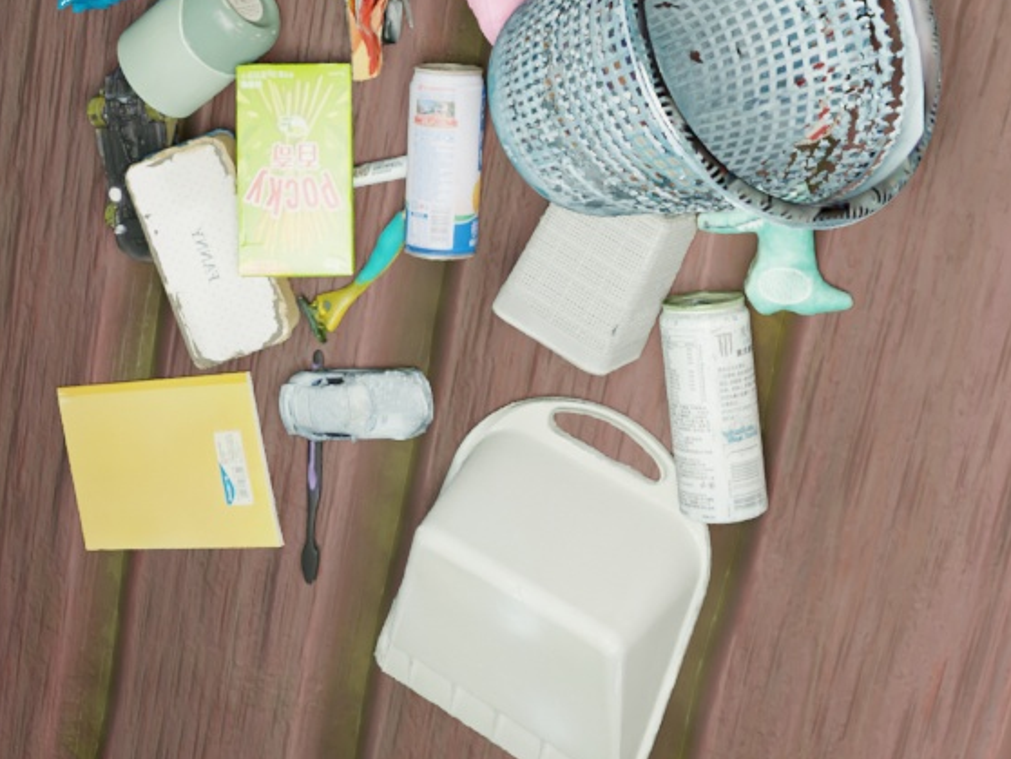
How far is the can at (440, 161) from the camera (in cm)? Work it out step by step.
Opposite edges: (449, 63), (439, 259)
Actual size parallel to the image plane ≈ 14.0 cm
Size in pixels = √((449 − 439)² + (259 − 63)²) = 196 px
Focal length ≈ 1660 px
Distance from the camera = focal length × actual size / size in pixels = 1660 × 14.0 / 196 = 118.6 cm
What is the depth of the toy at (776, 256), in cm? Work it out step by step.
Opposite edges: (699, 215), (851, 305)
Actual size parallel to the image plane ≈ 11.5 cm
Size in pixels = √((851 − 699)² + (305 − 215)²) = 177 px
Distance from the camera = focal length × actual size / size in pixels = 1660 × 11.5 / 177 = 107.9 cm
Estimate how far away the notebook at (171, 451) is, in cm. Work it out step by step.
Opposite edges: (68, 465), (268, 465)
Actual size parallel to the image plane ≈ 16.6 cm
Size in pixels = 268 − 68 = 200 px
Distance from the camera = focal length × actual size / size in pixels = 1660 × 16.6 / 200 = 137.8 cm
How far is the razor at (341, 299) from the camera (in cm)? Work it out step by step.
Opposite edges: (405, 212), (309, 327)
Actual size parallel to the image plane ≈ 11.3 cm
Size in pixels = √((405 − 309)² + (327 − 212)²) = 150 px
Distance from the camera = focal length × actual size / size in pixels = 1660 × 11.3 / 150 = 125.1 cm
